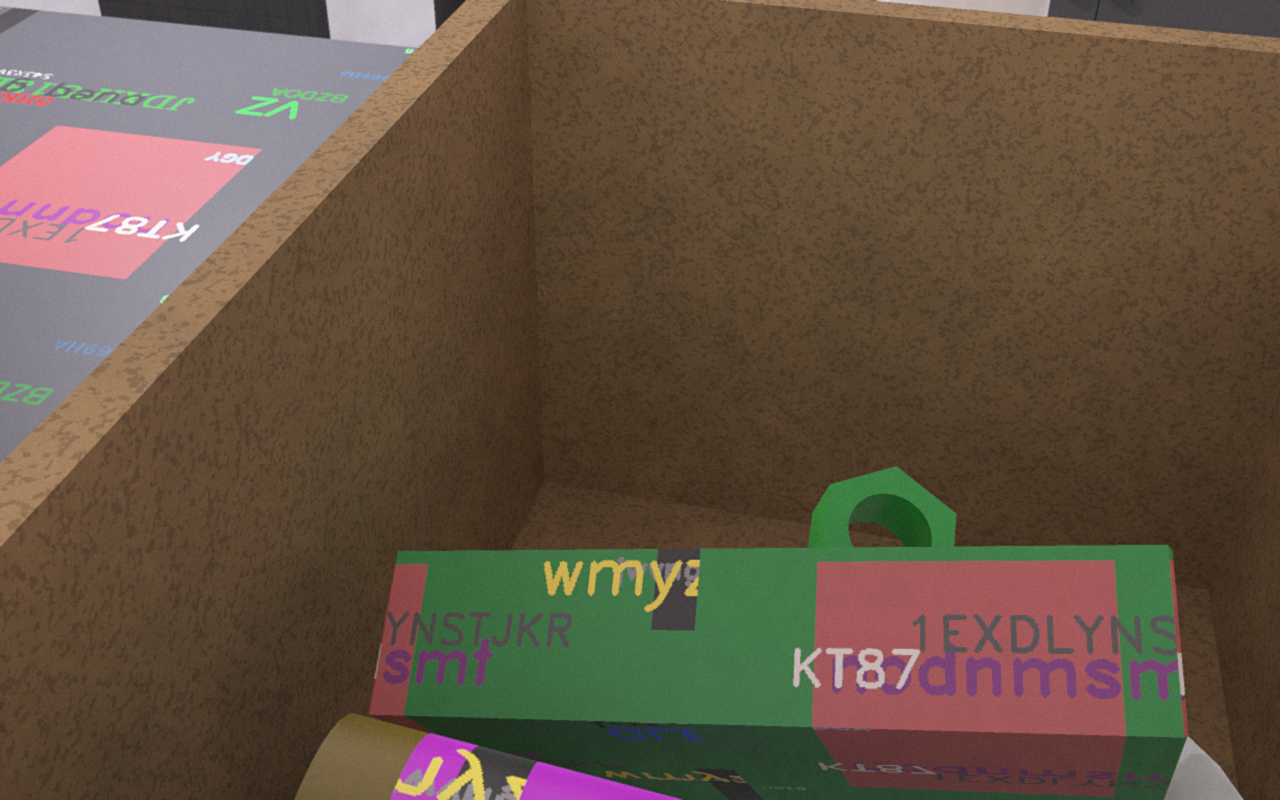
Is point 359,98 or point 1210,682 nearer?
point 1210,682

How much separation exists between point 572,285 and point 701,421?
77 millimetres

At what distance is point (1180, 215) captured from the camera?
451mm

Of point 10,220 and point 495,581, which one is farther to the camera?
point 10,220

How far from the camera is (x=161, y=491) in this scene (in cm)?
27.3

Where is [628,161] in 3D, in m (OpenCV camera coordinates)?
(-0.004, -0.086, 0.487)

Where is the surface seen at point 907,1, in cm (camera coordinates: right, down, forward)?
(11.6, -17.3, 58.7)

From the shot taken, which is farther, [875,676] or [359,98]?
[359,98]

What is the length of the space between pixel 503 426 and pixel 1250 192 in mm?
271

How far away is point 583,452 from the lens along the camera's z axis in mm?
570

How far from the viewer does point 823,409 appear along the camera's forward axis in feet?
1.735

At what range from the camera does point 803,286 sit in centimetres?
50.0

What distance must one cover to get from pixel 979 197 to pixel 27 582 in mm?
335

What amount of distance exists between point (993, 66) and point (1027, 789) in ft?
0.778

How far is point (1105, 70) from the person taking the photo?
43.0 cm

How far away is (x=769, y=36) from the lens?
449 millimetres

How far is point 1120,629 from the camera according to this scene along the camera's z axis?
26.2cm

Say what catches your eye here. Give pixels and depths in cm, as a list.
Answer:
- box (801, 668): 27.5 cm
